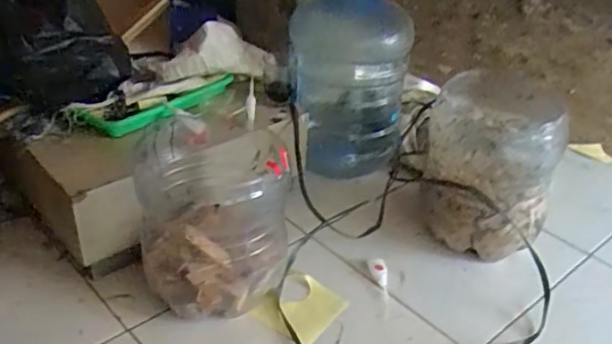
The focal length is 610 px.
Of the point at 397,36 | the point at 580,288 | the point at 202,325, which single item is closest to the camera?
the point at 202,325

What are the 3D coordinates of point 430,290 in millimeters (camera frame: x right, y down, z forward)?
(224, 213, 1091)

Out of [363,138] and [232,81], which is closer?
[232,81]

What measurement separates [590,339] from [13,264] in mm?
1015

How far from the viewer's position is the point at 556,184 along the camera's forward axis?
1338mm

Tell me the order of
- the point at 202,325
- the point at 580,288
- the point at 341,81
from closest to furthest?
the point at 202,325 < the point at 580,288 < the point at 341,81

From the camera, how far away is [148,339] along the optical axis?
973 millimetres

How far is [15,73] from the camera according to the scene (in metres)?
1.073

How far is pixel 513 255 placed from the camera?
44.70 inches

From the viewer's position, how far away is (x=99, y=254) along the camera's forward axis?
1.040 metres

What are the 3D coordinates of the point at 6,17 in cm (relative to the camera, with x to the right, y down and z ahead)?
(-47.9, -24.7, 97.4)

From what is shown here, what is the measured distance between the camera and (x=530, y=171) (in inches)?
40.28

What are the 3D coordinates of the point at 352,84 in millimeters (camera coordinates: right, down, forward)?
(100, -189, 1320)

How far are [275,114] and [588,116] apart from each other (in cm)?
130.5

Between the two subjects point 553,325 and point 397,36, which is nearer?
point 553,325

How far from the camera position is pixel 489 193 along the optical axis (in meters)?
1.095

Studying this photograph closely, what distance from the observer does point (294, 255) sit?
1.102 metres

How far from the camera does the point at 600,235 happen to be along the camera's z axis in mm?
1229

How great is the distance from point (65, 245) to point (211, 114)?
1.174 ft

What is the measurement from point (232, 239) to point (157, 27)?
453 millimetres

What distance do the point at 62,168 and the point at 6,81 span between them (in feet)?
0.672

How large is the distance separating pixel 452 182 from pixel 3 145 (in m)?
0.794

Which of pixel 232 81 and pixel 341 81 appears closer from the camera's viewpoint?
pixel 232 81
